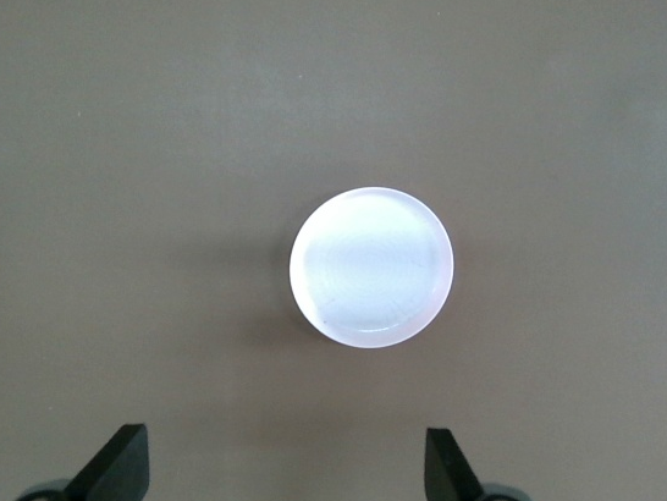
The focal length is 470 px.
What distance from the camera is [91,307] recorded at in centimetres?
53.8

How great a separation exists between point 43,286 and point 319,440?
1.233 feet

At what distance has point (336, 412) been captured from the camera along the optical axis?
0.58m

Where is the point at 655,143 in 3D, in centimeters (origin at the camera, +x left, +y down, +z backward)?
(-36.5, -12.1, -54.5)

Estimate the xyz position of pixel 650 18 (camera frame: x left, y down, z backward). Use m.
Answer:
(-0.340, -0.248, -0.521)

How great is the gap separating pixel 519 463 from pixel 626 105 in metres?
0.45

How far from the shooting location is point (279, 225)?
0.54m

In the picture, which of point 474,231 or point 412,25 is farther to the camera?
point 474,231

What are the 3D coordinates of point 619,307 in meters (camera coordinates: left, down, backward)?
(-0.348, 0.069, -0.577)

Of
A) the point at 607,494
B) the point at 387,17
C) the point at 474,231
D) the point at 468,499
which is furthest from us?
the point at 607,494

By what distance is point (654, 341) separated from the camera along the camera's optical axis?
588mm

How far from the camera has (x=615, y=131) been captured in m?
0.54

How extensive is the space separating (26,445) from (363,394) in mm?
421

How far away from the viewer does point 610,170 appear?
0.55m

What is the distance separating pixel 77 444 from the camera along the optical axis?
0.56 m

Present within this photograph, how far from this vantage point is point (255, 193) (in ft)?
1.73

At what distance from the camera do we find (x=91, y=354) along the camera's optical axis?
54.7 cm

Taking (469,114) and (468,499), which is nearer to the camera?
(468,499)

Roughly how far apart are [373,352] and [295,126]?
0.910 feet

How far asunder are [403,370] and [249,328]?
7.61 inches

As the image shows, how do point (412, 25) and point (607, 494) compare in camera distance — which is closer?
point (412, 25)

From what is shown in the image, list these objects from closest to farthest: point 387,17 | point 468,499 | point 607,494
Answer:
point 468,499 → point 387,17 → point 607,494

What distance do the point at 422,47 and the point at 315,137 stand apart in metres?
0.15
